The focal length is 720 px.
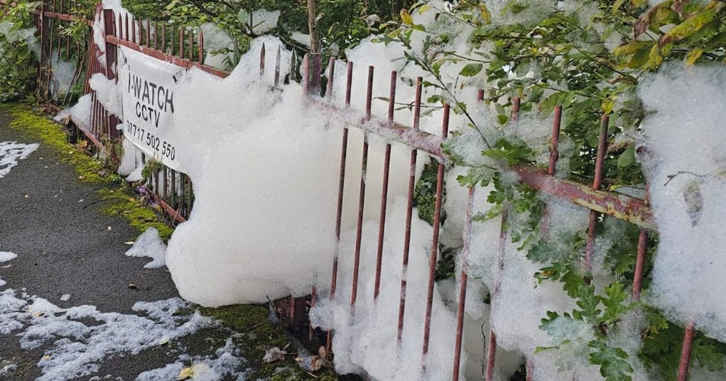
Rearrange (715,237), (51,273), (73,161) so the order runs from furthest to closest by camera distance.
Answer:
(73,161), (51,273), (715,237)

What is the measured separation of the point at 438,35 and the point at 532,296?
1.02m

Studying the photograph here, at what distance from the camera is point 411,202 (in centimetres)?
267

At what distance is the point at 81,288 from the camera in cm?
411

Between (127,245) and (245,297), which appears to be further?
(127,245)

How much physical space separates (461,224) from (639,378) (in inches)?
40.1

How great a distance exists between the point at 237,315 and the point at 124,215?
200cm

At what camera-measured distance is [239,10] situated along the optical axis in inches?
173

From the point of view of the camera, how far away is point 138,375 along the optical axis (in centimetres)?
321

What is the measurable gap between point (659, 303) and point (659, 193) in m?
0.29

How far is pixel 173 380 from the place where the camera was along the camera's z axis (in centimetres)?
315

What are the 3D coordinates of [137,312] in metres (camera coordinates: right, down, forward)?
(-1.19, 0.64, 3.81)

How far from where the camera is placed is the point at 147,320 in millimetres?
3715

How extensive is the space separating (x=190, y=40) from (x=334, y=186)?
65.0 inches

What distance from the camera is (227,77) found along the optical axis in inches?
150

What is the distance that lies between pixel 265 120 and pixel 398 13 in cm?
123

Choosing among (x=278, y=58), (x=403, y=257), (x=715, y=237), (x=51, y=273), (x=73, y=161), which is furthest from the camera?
(x=73, y=161)

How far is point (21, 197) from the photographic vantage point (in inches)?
225

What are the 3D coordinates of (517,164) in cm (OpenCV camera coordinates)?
(47, -8, 219)

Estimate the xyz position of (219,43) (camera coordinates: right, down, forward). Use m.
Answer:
(-0.92, -0.95, 4.68)

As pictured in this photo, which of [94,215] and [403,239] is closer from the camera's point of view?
[403,239]

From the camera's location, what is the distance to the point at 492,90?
8.02 ft

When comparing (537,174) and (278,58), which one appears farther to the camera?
(278,58)
